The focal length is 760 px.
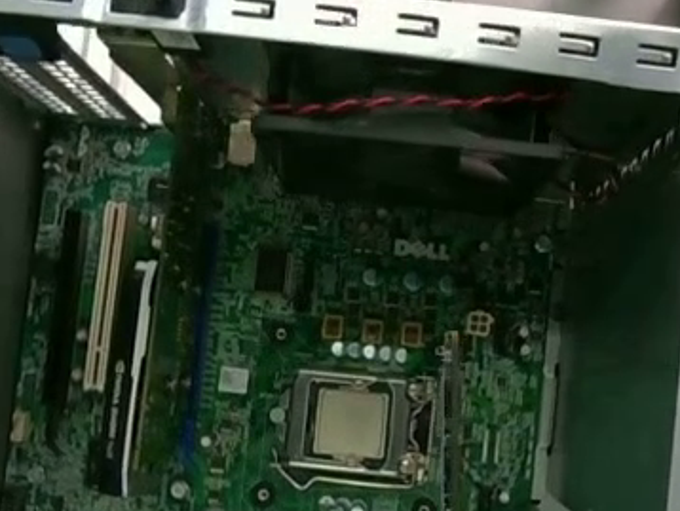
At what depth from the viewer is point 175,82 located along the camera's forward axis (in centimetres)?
29.7

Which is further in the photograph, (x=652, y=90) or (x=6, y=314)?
(x=6, y=314)

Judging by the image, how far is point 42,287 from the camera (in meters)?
0.362

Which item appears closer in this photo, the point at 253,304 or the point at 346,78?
the point at 346,78

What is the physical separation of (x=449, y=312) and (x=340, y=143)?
0.472ft

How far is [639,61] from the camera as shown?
0.205 m

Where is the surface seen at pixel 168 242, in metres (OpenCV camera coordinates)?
(-0.064, -0.005, 0.292)

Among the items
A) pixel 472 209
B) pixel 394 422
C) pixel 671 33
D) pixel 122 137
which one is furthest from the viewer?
pixel 122 137

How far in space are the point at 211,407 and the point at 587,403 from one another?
17.0cm

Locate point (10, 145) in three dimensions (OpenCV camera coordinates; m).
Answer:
(-0.144, -0.048, 0.348)

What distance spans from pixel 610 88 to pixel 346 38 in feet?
0.243

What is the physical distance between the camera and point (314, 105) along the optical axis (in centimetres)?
21.8

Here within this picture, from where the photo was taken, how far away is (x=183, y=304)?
0.316 meters

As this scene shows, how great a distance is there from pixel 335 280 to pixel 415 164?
0.118 meters

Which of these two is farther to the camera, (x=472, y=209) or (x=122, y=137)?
(x=122, y=137)

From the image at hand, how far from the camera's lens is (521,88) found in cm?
21.4

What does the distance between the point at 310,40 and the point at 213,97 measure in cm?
11.3

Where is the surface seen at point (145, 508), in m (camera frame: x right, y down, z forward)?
(-0.090, 0.117, 0.346)

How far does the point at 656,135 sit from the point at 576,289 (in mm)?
106

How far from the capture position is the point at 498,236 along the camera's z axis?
0.357 meters

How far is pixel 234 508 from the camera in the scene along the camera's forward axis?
345mm

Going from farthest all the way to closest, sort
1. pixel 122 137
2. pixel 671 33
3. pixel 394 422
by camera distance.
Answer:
1. pixel 122 137
2. pixel 394 422
3. pixel 671 33

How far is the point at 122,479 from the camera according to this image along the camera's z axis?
0.282m
